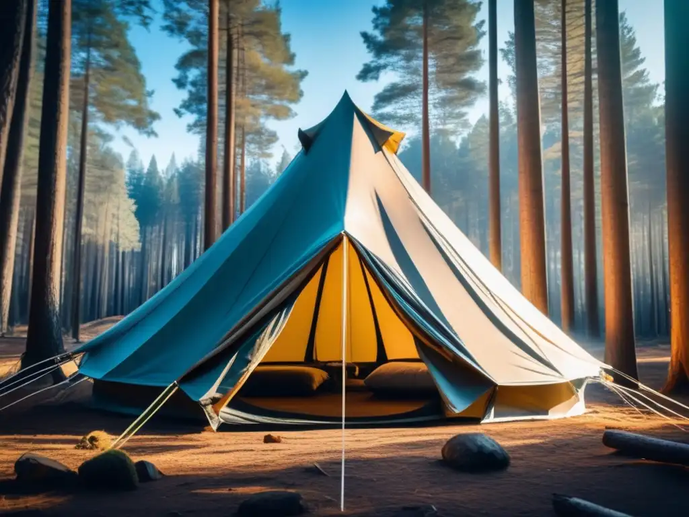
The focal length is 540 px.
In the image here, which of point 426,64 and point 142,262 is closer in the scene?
point 426,64

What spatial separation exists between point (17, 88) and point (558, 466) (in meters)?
11.8

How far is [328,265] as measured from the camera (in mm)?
6887

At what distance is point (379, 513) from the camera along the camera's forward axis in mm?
2406

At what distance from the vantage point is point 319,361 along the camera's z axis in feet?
23.7

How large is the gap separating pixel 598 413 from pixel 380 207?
2968 millimetres

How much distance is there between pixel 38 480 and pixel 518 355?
3485 mm

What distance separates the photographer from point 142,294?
32.8 meters

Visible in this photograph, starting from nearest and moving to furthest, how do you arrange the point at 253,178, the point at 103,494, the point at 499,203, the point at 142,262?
the point at 103,494
the point at 499,203
the point at 142,262
the point at 253,178

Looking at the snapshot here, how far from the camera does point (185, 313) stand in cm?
481

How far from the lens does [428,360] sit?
425 cm

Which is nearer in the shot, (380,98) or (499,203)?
(499,203)

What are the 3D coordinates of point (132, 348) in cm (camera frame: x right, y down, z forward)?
(-187, 79, 479)

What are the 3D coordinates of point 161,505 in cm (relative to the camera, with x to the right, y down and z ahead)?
(-85, 115, 253)

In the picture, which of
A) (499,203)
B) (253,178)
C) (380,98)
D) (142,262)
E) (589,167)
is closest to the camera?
(499,203)

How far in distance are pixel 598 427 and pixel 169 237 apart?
3777 centimetres

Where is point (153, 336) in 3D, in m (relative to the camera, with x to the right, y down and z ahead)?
(-1.66, 0.68, 4.70)

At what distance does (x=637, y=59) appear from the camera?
821 inches

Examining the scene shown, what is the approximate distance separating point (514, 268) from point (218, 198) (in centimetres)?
1883

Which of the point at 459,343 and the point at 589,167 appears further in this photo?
the point at 589,167

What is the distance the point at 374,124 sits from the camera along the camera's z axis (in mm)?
5840

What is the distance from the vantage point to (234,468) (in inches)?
125

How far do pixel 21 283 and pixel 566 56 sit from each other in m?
23.4
